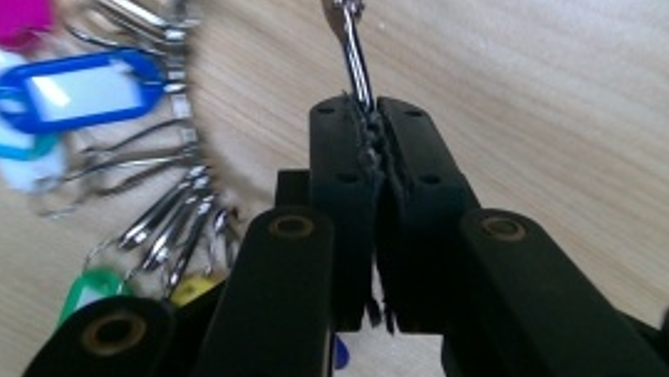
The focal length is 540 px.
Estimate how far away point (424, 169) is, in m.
0.09
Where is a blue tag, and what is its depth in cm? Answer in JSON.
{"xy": [53, 95], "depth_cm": 16.3}
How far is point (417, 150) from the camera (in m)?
0.09
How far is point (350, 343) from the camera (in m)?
0.18
